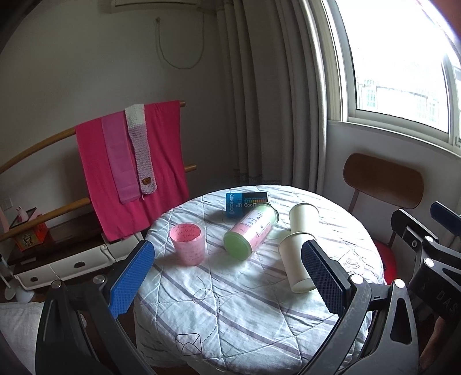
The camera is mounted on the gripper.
Q1. would the pink plastic cup be more than 8 cm across
Yes or no?
A1. No.

Q2. what's the real distance the blue can at column 245, row 202 to the pink plastic cup at column 188, row 243
Measure in centimetres. No need to be exact.
A2. 19 cm.

